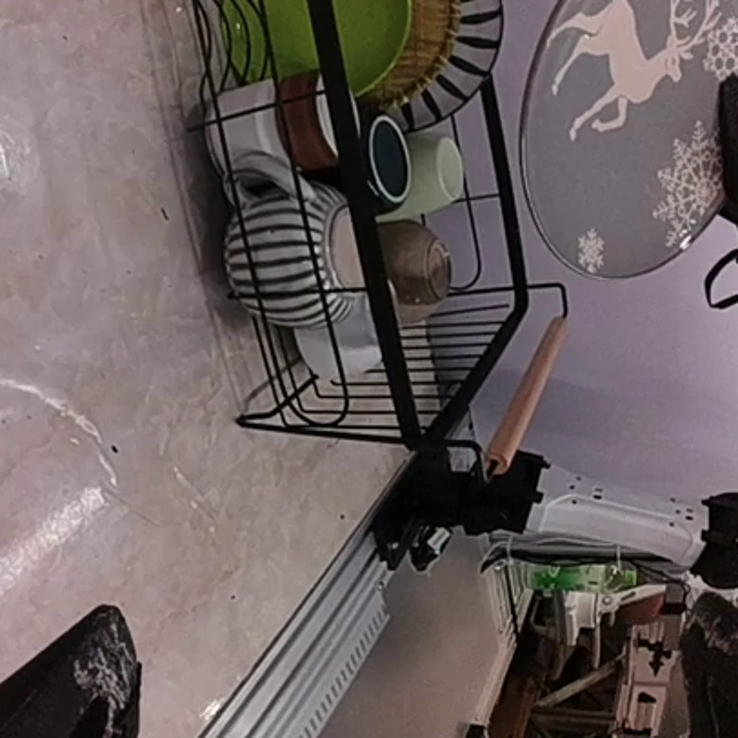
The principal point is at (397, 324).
- so where's the mug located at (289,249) relative to the camera? x, y, z please, in cm, axes x right, y down, z forward.
= -6.8, -4.8, 40.0
